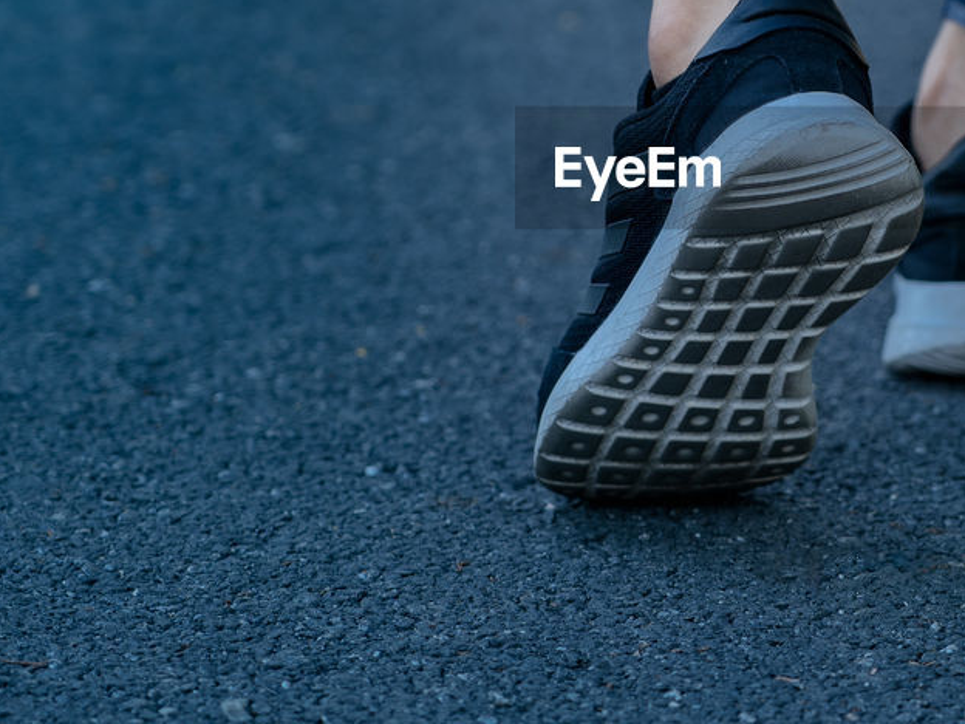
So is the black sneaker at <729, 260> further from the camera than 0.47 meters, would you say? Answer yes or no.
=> Yes
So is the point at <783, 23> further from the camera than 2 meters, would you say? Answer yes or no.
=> No
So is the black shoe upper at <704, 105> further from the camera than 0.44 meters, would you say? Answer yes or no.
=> Yes
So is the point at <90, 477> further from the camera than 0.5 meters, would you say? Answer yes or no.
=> Yes
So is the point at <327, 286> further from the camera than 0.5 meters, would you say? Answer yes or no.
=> Yes
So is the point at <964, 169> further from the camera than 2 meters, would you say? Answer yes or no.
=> No
